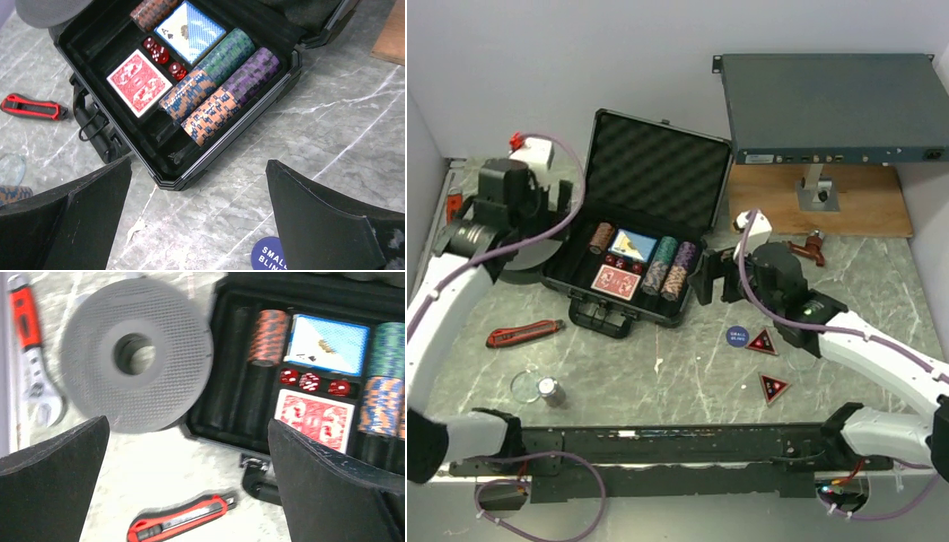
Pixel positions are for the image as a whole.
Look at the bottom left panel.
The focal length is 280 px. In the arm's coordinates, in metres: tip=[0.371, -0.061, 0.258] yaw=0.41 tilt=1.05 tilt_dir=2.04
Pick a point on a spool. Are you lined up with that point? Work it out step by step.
Spool: pixel (171, 380)
Where the gripper would land, going straight down: (212, 430)
Offset right in the image ≈ -0.047 m
Offset up in the image ≈ 0.060 m
Image right, in the arm's axes = (cos(yaw), sin(yaw)) = (cos(0.41), sin(0.41)) = (0.917, 0.399)
Image up, in the arm's axes = (-sin(yaw), cos(yaw)) = (-0.399, 0.917)
Move = offset right · image right + offset up · image up = -0.047 · (0.917, 0.399) + 0.060 · (-0.399, 0.917) = (-0.067, 0.036) m
Goal = tip + move = (0.371, -0.061) + (-0.067, 0.036) = (0.304, -0.025) m
Length of the move = √((-0.067)² + 0.036²) = 0.076 m
Lined up (within 0.02 m)? 0.076 ≥ 0.02, so no
